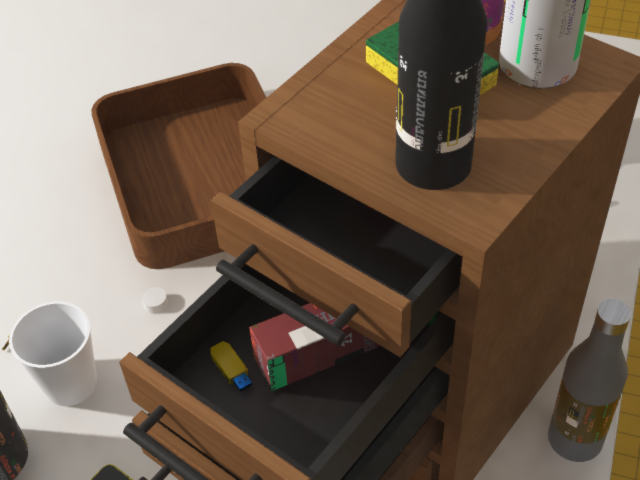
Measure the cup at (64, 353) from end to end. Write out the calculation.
Actual span ≈ 11.7 cm
Opposite edges: (30, 310), (93, 390)
Span in the image = √((93 - 30)² + (390 - 310)²) = 102 px
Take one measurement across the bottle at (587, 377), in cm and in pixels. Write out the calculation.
Actual span ≈ 5.8 cm
Opposite edges: (564, 370), (622, 389)
Span in the image = √((622 - 564)² + (389 - 370)²) = 61 px
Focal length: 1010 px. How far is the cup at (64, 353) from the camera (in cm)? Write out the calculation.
Depth = focal length × actual span / span in the image = 1010 × 11.7 / 102 = 115.9 cm
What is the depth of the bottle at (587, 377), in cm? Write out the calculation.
Depth = focal length × actual span / span in the image = 1010 × 5.8 / 61 = 96.0 cm
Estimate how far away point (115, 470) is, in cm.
108.9
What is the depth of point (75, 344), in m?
1.167
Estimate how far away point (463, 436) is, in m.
0.945
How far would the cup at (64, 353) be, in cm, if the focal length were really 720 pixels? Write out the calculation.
Depth = focal length × actual span / span in the image = 720 × 11.7 / 102 = 82.6 cm
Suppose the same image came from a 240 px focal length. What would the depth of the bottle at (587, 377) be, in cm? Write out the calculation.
Depth = focal length × actual span / span in the image = 240 × 5.8 / 61 = 22.8 cm
